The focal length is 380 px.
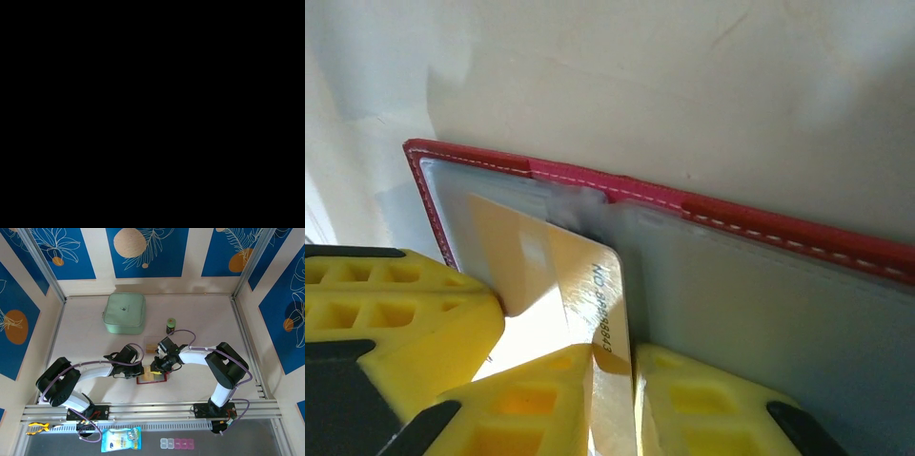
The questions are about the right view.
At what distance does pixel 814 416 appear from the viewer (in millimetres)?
66

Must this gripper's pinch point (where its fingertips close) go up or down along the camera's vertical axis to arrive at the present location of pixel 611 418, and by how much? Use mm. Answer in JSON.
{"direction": "down", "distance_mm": 18}

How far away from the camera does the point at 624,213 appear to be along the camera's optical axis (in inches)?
2.82

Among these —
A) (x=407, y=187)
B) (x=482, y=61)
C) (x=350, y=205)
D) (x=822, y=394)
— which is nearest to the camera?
(x=822, y=394)

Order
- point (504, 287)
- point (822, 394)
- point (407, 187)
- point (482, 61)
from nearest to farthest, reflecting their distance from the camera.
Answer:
1. point (822, 394)
2. point (482, 61)
3. point (504, 287)
4. point (407, 187)

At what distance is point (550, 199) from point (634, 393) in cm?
5.0

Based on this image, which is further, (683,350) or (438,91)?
(438,91)

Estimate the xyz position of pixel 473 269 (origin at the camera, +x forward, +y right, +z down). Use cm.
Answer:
(12.1, -4.4, 1.3)

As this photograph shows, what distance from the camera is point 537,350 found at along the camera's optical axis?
11.4 cm

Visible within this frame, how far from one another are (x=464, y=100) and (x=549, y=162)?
0.03 m

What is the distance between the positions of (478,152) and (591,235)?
0.144 feet

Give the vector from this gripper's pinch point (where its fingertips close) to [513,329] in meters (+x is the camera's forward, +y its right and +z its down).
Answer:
(0.027, -0.032, 0.000)

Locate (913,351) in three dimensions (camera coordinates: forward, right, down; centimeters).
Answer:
(5.1, 4.2, 1.7)

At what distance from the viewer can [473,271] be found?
0.402 ft

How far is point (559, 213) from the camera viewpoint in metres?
0.08

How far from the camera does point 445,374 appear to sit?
0.334 feet

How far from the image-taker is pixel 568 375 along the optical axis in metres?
0.07

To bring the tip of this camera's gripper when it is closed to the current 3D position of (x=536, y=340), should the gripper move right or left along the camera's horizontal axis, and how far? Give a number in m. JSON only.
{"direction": "left", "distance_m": 0.023}

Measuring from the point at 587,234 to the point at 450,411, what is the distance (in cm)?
4.0

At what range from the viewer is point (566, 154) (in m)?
0.08

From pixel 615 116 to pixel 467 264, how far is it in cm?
7.9

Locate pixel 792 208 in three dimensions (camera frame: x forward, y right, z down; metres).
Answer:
(0.056, 0.028, -0.003)

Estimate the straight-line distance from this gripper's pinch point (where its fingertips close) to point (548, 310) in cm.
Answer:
2.1

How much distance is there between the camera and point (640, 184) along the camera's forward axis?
71 mm

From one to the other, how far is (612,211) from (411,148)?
8.0 centimetres

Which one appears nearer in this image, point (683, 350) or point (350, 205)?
point (683, 350)

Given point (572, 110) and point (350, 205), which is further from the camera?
point (350, 205)
